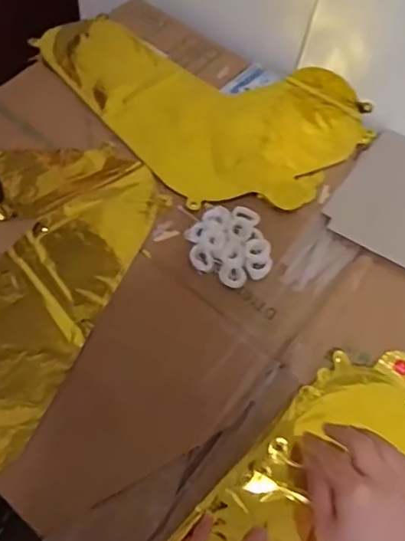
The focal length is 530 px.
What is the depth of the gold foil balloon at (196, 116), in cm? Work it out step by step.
Edge pixels: (38, 53), (371, 131)
Real span ≈ 42.4 cm
Span in pixels = √((371 - 38)² + (131 - 53)²) = 342 px
Distance from the camera = focal length · real span / span in pixels = 530 · 42.4 / 342 = 65.7 cm
